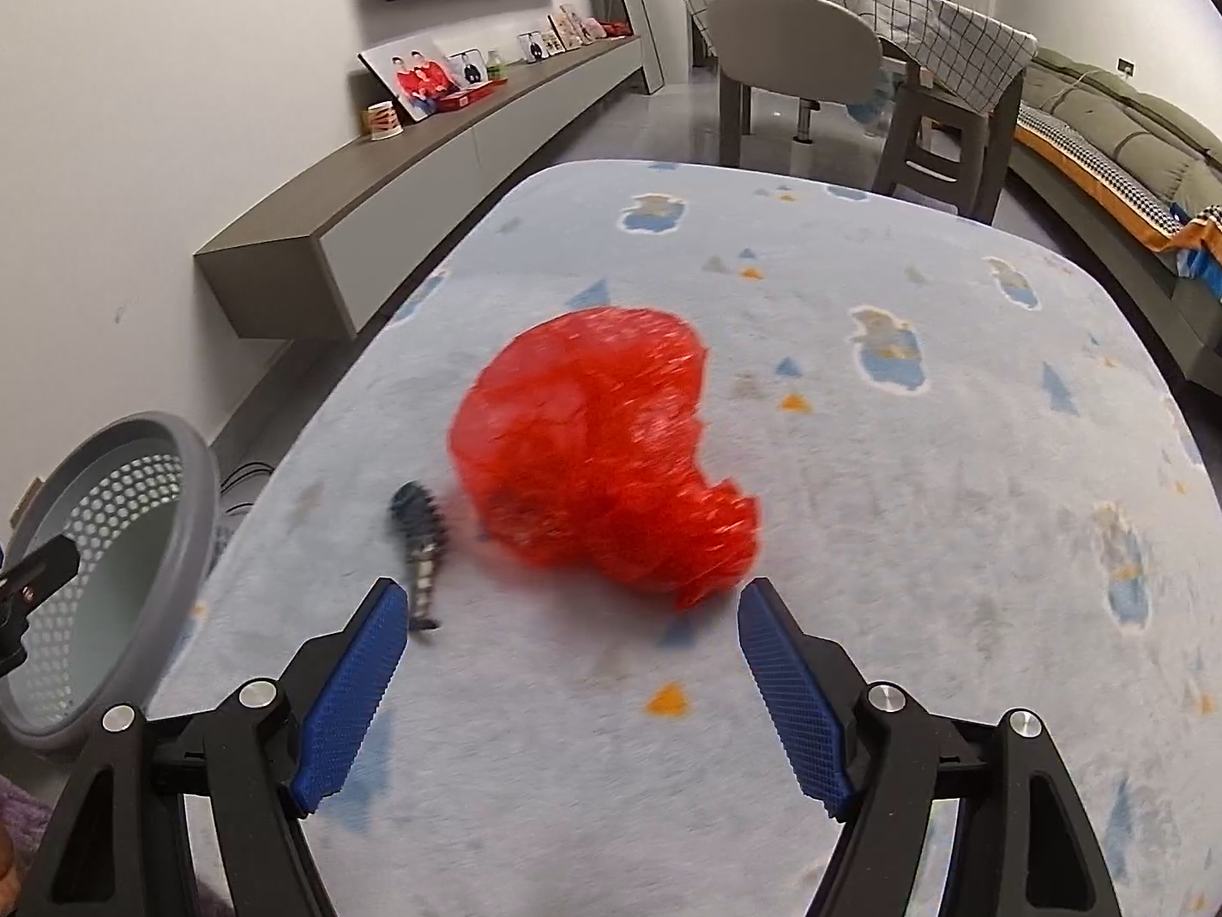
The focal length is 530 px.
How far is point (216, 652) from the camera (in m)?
0.204
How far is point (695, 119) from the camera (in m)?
2.146
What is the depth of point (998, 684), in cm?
15.9
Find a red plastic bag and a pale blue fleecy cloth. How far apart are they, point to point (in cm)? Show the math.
Red plastic bag: at (577, 433), depth ≈ 20.1 cm
Pale blue fleecy cloth: at (572, 801), depth ≈ 16.2 cm
Offset across the image ≈ 13.3 cm
Depth offset = 20.1 - 16.2 = 3.9 cm
Total distance = sqrt(offset across the image^2 + depth offset^2) = sqrt(13.3^2 + 3.9^2) = 13.9 cm
